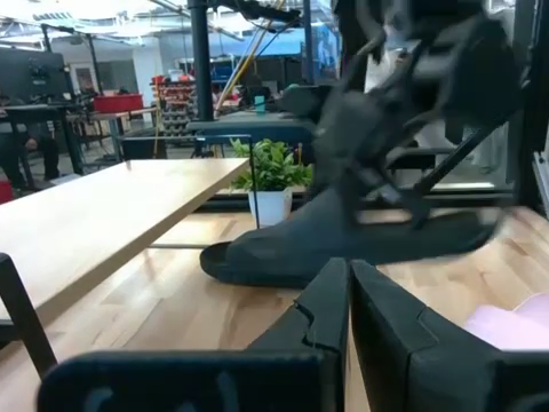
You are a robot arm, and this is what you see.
[request] What's the distance from my viewpoint to pixel (22,81)?
A: 363.7 centimetres
B: 675.4 centimetres
C: 195.8 centimetres
[reply] A
[request] What's the distance from my viewpoint to pixel (376,286)?
A: 1.3 centimetres
B: 4.4 centimetres
C: 2.4 centimetres
D: 8.2 centimetres
[reply] D
[request] What's the distance from my viewpoint to pixel (496,243)?
A: 230.7 centimetres
B: 56.4 centimetres
C: 90.2 centimetres
D: 144.2 centimetres
[reply] B
[request] What's the distance from my viewpoint to pixel (246,203)?
A: 120.8 centimetres
B: 79.4 centimetres
C: 52.2 centimetres
[reply] B
